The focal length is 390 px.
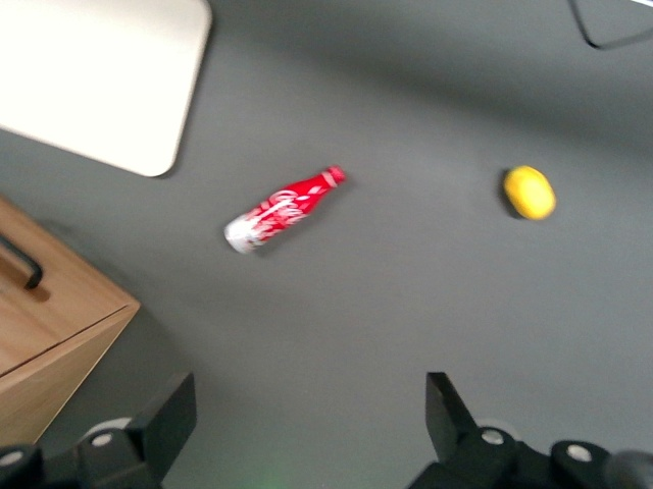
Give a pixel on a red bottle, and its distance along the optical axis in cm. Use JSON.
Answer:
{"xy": [283, 209], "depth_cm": 55.9}

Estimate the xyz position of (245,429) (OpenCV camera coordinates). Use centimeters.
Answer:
(-14.9, 32.2, 68.0)

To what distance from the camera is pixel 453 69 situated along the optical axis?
56.5 centimetres

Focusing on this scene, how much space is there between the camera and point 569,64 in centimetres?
56.1

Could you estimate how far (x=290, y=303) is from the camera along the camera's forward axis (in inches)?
25.02

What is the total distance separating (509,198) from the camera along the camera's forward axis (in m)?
0.582

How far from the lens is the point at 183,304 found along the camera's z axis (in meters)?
0.640

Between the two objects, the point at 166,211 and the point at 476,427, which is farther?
the point at 166,211

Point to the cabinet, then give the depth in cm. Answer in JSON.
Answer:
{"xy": [51, 317], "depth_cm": 49.4}

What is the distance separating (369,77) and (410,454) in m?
0.628

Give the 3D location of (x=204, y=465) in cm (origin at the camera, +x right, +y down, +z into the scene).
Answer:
(-22.6, 39.4, 69.6)

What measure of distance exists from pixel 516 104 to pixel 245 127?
0.402 meters

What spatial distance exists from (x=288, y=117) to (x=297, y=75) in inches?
2.39

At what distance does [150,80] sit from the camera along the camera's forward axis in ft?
1.886

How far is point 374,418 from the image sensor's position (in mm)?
672

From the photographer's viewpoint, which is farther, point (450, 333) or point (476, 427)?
point (450, 333)

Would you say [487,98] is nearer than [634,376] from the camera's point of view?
Yes

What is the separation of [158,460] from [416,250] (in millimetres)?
539

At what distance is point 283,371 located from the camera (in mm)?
658

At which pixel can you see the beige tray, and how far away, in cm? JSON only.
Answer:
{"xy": [92, 71], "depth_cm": 57.4}
